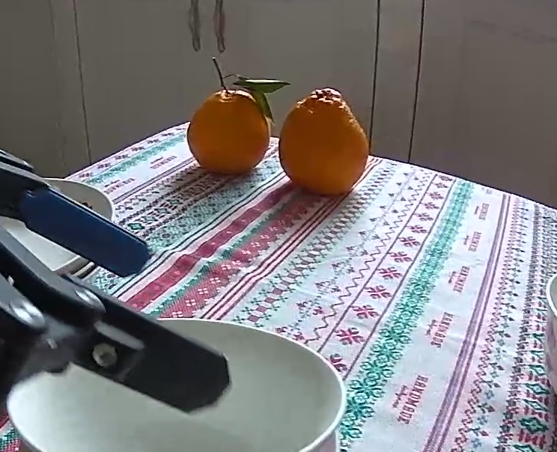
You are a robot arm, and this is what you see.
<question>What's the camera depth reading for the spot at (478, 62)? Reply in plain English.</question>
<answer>The spot at (478, 62) sits about 0.997 m away.</answer>
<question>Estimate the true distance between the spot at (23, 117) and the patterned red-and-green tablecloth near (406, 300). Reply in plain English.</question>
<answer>Roughly 1.415 m.</answer>
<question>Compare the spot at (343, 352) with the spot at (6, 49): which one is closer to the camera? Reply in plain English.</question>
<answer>The spot at (343, 352) is the nearer one.</answer>
